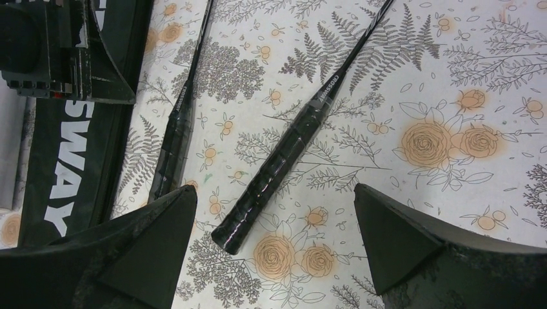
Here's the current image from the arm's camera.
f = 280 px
From the fingertips, the distance to the racket grip located at (x=271, y=174) comes to ten centimetres.
